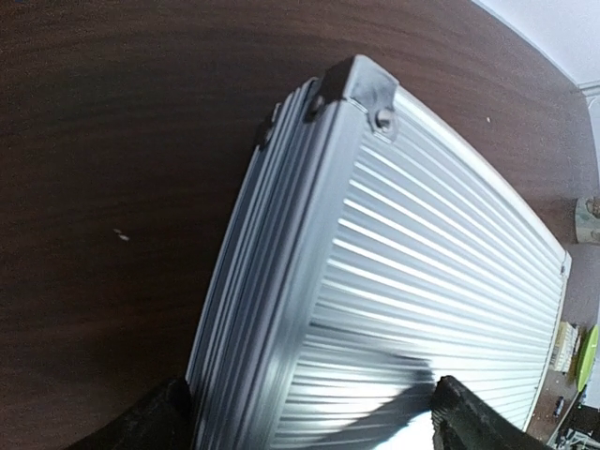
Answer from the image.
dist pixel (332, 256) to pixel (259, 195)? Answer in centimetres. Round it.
3

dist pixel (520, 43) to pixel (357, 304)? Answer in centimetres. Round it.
42

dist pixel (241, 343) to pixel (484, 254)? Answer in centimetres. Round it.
9

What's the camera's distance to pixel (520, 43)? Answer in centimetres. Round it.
28

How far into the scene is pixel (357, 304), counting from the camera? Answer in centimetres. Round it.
8

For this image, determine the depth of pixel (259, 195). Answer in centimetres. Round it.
9

